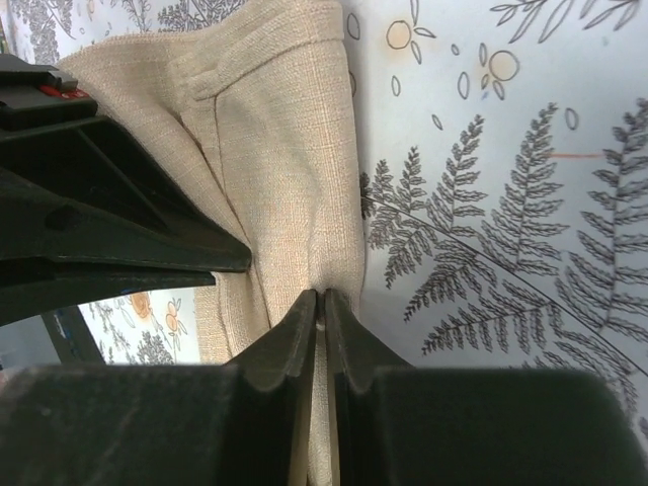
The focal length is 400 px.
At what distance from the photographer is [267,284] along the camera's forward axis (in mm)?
168

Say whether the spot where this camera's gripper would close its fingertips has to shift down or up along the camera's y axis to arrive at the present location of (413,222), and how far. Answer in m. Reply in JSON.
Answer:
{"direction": "up", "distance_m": 0.027}

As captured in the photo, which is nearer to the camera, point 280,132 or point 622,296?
point 622,296

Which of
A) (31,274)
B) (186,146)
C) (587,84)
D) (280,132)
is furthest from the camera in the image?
(186,146)

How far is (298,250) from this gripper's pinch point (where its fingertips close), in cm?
2.1

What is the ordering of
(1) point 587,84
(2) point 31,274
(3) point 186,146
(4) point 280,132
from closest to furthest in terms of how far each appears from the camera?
(1) point 587,84
(2) point 31,274
(4) point 280,132
(3) point 186,146

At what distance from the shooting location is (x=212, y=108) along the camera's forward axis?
0.165 meters

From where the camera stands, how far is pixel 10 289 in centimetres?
10.8

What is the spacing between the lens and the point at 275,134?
5.78 inches

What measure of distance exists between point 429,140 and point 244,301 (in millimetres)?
101

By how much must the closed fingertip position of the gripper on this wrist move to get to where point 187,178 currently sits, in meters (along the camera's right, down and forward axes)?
(-0.056, -0.048, 0.017)

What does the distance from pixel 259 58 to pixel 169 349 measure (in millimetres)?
195

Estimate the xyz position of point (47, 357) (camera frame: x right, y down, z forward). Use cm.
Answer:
(-34.0, 13.6, 48.2)

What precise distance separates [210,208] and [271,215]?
1.15 inches

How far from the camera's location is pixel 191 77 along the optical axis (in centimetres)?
16.5

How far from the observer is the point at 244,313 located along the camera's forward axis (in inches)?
6.75

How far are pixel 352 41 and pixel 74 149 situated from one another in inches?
3.95

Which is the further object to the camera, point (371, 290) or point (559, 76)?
point (371, 290)

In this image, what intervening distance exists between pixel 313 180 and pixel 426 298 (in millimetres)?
56

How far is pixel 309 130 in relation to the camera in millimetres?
134

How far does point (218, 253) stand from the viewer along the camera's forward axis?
0.155 meters

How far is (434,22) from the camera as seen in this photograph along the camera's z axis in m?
0.112

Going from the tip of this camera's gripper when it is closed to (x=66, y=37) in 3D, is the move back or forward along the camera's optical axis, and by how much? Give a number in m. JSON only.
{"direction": "forward", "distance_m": 0.122}

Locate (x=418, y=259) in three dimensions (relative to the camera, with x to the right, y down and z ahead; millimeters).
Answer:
(31, 4, 130)

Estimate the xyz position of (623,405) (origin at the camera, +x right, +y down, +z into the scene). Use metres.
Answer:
(0.076, 0.040, 0.100)

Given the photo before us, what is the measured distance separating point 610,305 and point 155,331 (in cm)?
25.5
